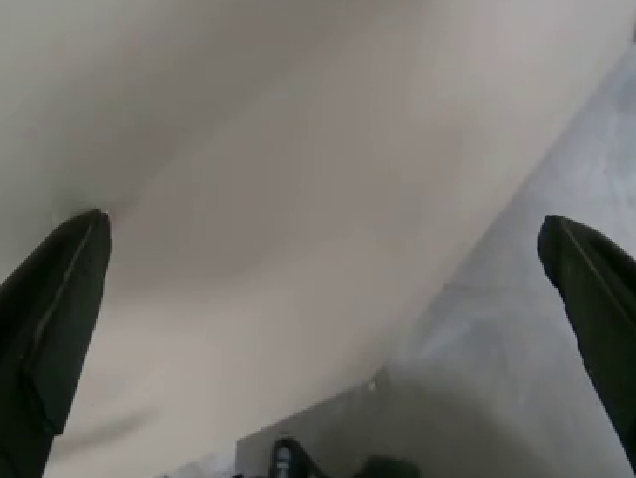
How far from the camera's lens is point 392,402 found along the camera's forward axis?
26.42 inches

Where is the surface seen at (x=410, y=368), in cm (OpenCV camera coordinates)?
(10.5, 15.0, 66.6)

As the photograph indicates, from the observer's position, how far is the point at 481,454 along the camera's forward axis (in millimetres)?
628

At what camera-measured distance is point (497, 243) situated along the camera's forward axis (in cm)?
64.5

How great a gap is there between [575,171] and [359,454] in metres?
0.399

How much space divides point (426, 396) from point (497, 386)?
7.9 cm

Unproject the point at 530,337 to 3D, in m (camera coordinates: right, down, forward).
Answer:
(0.225, 0.105, 0.622)

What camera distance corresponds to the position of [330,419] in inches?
27.54

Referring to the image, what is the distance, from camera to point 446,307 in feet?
2.154

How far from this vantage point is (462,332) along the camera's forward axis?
25.53 inches

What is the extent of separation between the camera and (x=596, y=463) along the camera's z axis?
1.924 feet

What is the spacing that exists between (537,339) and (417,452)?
184 mm

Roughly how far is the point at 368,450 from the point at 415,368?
0.113 metres

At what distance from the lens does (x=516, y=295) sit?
63.1 centimetres

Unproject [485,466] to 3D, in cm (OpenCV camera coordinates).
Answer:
(17.9, 24.6, 62.5)

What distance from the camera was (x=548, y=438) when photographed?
1.985 ft
